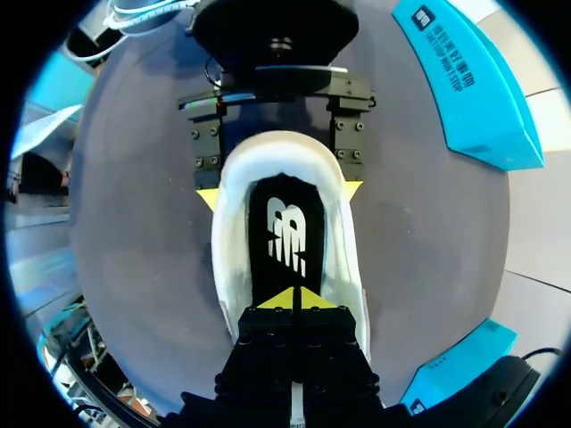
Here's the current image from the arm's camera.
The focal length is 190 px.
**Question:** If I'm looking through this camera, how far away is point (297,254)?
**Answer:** 13.9 centimetres

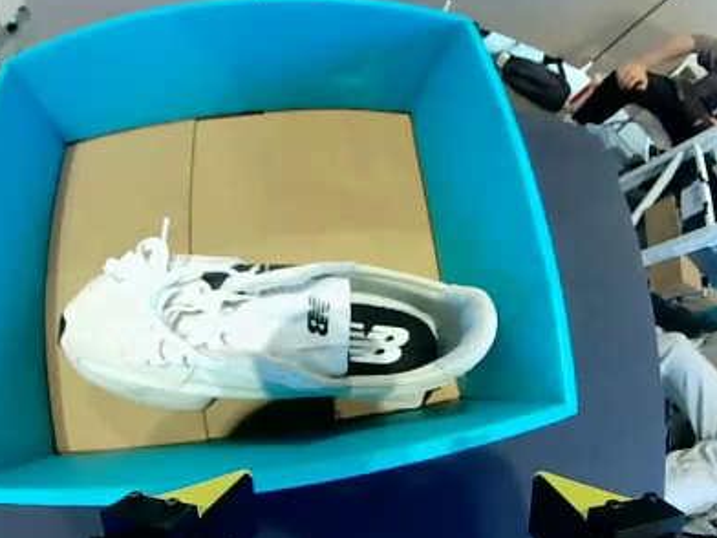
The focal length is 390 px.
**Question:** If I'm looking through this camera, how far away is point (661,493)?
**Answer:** 33.2 centimetres

